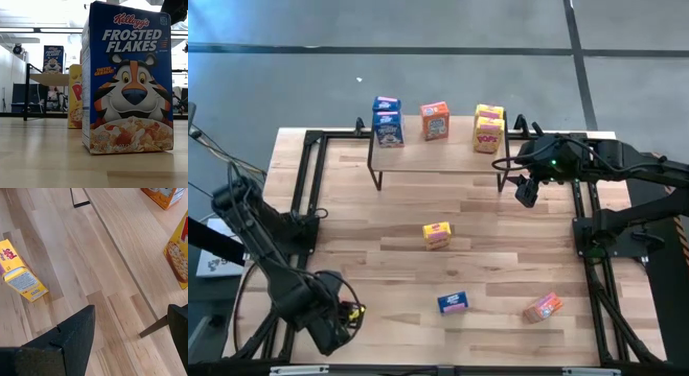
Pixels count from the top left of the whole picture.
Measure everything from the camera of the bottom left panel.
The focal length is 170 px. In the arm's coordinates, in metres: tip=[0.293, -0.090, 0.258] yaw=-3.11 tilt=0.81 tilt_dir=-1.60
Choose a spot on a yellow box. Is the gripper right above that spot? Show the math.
Yellow box: pixel (18, 273)
Spot straight below the gripper: (114, 346)
Offset right in the image ~ -0.164 m
Offset up in the image ~ 0.099 m
Image right, in the arm's axes = (cos(yaw), sin(yaw)) = (cos(-3.11), sin(-3.11)) = (-1.000, -0.032)
Image up, in the arm's axes = (-sin(yaw), cos(yaw)) = (0.032, -1.000)
Move = offset right * image right + offset up * image up = -0.164 * (-1.000, -0.032) + 0.099 * (0.032, -1.000) = (0.167, -0.094) m
Target = tip + move = (0.293, -0.090) + (0.167, -0.094) = (0.460, -0.184) m
Length of the move = sqrt(0.167**2 + (-0.094)**2) = 0.192 m
Lined up (within 0.02 m)? 0.192 >= 0.02, so no
